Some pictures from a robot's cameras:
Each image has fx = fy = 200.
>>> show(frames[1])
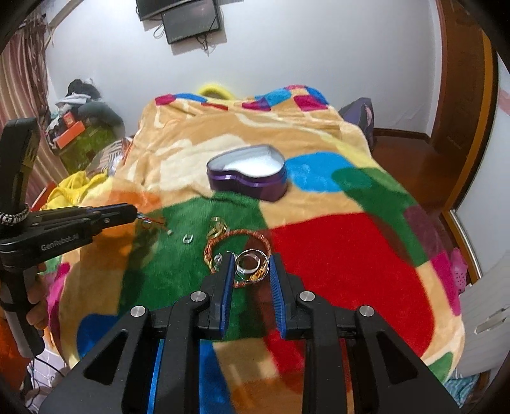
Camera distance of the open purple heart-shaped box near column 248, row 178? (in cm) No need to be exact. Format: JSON {"value_cm": 21}
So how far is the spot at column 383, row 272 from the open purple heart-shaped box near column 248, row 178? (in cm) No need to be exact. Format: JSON {"value_cm": 16}
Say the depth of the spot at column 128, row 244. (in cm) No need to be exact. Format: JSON {"value_cm": 19}
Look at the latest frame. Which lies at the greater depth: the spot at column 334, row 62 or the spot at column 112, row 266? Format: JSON {"value": "spot at column 334, row 62"}
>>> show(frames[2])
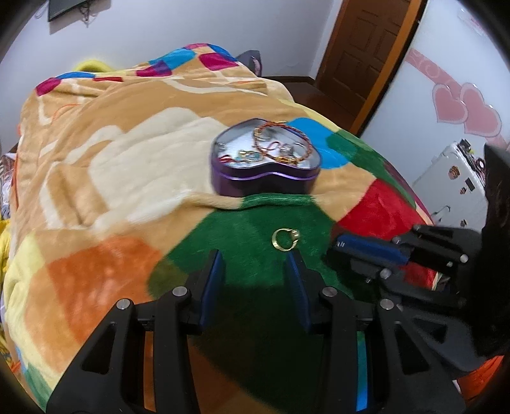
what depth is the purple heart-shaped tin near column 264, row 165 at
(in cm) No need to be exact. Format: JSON {"value_cm": 15}
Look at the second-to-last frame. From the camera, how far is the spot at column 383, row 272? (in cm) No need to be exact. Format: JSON {"value_cm": 13}
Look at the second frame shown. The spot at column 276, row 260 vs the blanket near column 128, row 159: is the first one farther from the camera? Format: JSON {"value": false}
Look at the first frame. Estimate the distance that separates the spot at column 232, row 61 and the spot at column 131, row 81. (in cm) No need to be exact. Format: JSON {"value_cm": 86}
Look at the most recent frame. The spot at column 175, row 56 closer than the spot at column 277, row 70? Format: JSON {"value": true}
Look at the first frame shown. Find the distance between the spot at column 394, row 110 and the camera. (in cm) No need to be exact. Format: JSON {"value_cm": 122}
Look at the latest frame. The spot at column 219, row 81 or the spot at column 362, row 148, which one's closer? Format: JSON {"value": "spot at column 362, row 148"}
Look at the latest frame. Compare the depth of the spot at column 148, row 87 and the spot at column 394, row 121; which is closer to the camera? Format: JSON {"value": "spot at column 148, row 87"}
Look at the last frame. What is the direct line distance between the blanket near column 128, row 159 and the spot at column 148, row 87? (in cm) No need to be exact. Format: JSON {"value_cm": 15}
